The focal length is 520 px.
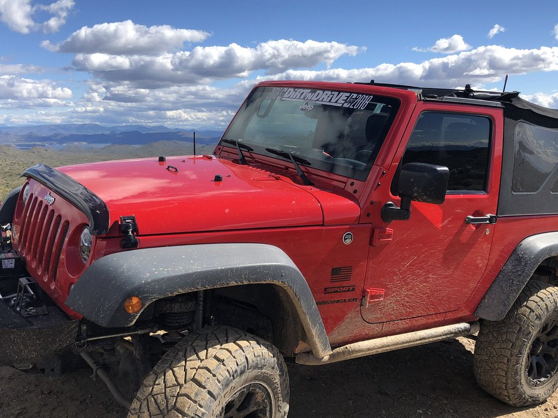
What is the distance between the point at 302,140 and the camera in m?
3.48

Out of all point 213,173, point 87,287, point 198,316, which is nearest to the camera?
point 87,287

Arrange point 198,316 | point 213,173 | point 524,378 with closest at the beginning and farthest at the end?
1. point 198,316
2. point 213,173
3. point 524,378

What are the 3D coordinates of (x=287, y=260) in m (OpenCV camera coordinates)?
(0.04, 0.25, 2.55)

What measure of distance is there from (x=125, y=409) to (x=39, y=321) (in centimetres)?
132

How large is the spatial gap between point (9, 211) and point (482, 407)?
378 cm

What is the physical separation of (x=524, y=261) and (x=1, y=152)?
55.7 meters

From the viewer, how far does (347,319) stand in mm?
3001

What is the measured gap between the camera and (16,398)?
354cm

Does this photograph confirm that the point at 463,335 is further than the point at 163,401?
Yes

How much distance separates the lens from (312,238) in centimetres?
275

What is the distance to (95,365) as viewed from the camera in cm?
297

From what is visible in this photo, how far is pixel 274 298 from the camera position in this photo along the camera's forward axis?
9.55 ft

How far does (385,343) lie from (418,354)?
73.2 inches

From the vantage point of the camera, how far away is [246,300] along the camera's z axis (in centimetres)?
283

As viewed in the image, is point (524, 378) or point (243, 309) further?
point (524, 378)

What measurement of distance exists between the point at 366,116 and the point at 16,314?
2189mm

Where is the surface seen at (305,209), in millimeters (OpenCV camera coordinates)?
(142, 4, 2735)

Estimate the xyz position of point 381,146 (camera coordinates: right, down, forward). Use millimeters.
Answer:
(588, -361, 3013)

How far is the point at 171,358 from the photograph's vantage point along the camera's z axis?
2.44 metres

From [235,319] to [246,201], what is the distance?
743 mm

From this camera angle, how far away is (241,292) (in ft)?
9.21

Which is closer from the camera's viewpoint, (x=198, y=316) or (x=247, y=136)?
(x=198, y=316)
